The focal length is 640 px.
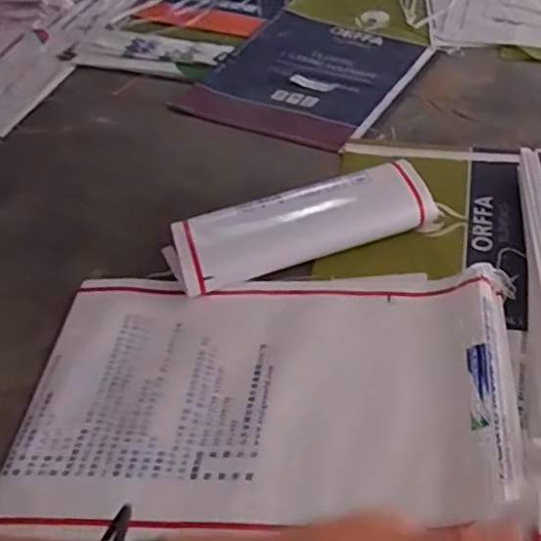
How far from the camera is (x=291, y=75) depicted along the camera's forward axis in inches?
69.68

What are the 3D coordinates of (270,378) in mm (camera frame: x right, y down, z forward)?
(2, 181, 1065)

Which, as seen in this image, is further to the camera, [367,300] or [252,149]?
[252,149]

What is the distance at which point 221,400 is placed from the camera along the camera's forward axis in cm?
106.3

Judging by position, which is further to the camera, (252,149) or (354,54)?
(354,54)

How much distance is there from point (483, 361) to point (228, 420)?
0.421 meters

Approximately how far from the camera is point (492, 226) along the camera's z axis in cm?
127.6

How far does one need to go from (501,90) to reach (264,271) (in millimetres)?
851

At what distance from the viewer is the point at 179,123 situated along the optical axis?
176.4 cm

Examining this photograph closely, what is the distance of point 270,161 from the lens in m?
1.644

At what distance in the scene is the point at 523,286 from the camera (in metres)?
1.132

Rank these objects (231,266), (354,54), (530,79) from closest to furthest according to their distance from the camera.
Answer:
(231,266) → (530,79) → (354,54)

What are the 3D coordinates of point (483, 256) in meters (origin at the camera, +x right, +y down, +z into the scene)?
(0.415, -0.027, 1.200)

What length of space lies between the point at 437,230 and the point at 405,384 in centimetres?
43.2

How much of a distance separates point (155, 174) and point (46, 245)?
30.6 centimetres

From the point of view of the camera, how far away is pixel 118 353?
1.186m

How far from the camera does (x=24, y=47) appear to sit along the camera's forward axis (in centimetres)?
217.1

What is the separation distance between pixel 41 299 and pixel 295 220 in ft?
2.294

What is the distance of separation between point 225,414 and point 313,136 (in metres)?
0.829

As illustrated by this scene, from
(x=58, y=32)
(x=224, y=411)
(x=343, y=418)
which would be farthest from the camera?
(x=58, y=32)

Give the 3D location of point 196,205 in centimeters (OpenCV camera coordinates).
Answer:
(-17.3, -15.2, 164.9)

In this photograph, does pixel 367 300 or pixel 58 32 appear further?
pixel 58 32

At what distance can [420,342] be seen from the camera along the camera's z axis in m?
1.018
